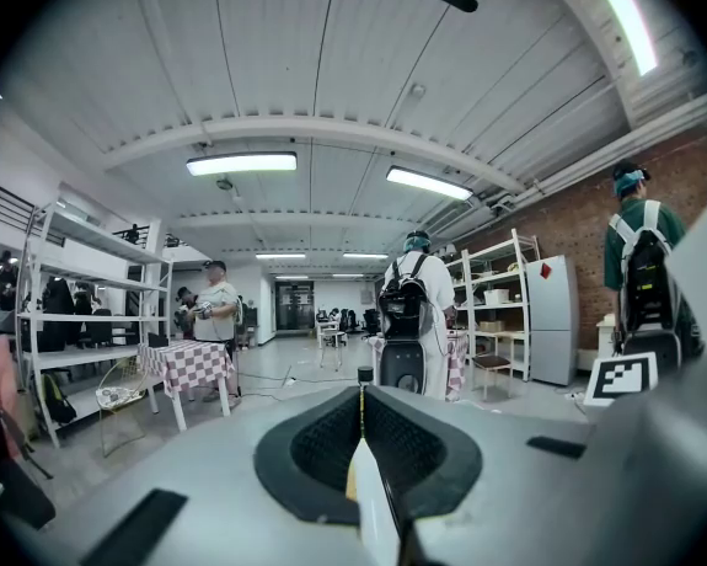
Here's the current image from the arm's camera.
Query: What's the extra depth of pixel (247, 334) beyond the checked cloth located at (192, 364)?
1) 368 centimeters
2) 171 centimeters
Result: 1
Query: Distance of pixel (319, 294) from the lens?
1) 855 centimeters
2) 517 centimeters
Result: 2
Query: Tell me if pixel (359, 302) is nearer to the camera than 410 centimeters.
1) No
2) Yes
Result: 1
Query: How far is pixel (499, 208) from me, looking through this camera?
1) 37 centimeters
2) 257 centimeters
3) 71 centimeters
4) 135 centimeters
Result: 2
Query: Does the camera see pixel (303, 348) at a greater distance than pixel (501, 231)?
1) Yes
2) No
Result: 1
Query: Please verify whether the lens is less than 820 centimeters from pixel (363, 288).
1) Yes
2) No
Result: 1
